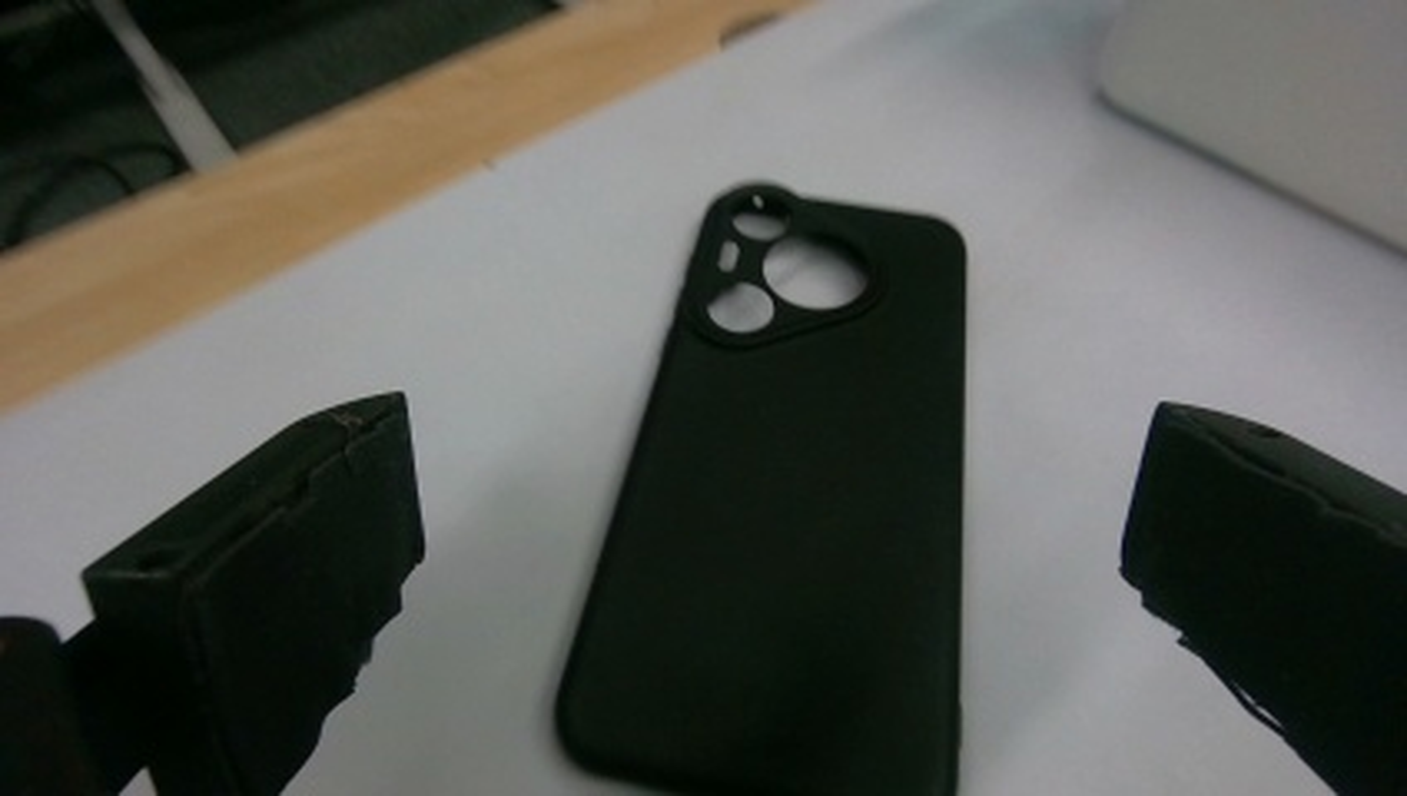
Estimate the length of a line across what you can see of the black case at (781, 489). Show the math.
Real size: about 7.7 cm
Edges: (623, 486), (962, 494)
Size in the image = sqrt((962 - 623)^2 + (494 - 486)^2) = 339 px
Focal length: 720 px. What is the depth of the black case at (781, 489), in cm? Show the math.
Distance from the camera = focal length * real size / size in the image = 720 * 7.7 / 339 = 16.4 cm
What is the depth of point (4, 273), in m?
0.244
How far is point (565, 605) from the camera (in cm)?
15.9
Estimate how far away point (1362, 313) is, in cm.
20.5
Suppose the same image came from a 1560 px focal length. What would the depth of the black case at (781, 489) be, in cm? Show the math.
Distance from the camera = focal length * real size / size in the image = 1560 * 7.7 / 339 = 35.4 cm
